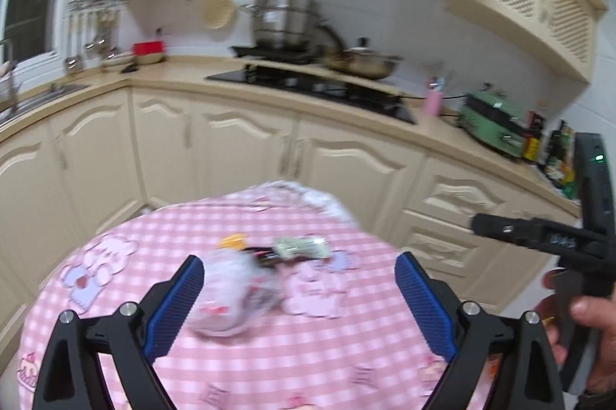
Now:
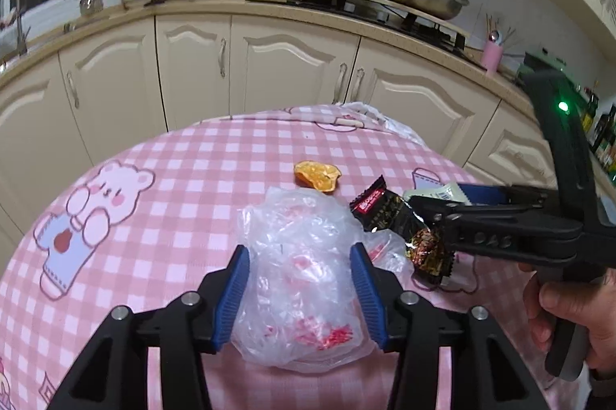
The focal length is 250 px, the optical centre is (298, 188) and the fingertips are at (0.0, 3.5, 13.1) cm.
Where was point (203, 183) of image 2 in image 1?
[166, 250]
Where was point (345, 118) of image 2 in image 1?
[261, 201]
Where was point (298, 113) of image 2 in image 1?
[227, 200]
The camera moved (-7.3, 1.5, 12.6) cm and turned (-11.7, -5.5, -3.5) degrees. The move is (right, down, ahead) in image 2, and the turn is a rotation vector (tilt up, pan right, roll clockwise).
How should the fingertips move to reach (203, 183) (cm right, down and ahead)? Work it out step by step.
Match in image 1: (166, 250)
Lens distortion: too large to triangulate
Estimated depth ≈ 18.5 cm
Right of the camera ≈ -7.4 cm
Down from the camera ≈ -0.4 cm
From the fingertips = (right, down, depth) - fingertips = (-7.4, -0.4, 18.5) - (0.0, 3.5, 13.1) = (-7.4, -3.9, 5.4) cm
Is that point where the fingertips would close? no
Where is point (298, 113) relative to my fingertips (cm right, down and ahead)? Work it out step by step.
Match in image 1: (227, 200)
Lens distortion: too large to triangulate
Estimated depth ≈ 26.5 cm
Right of the camera ≈ 0.0 cm
Down from the camera ≈ -8.2 cm
From the fingertips = (right, down, depth) - fingertips = (0.0, -8.2, 26.5) - (0.0, 3.5, 13.1) = (0.0, -11.7, 13.4) cm
Is that point where the fingertips would close? no
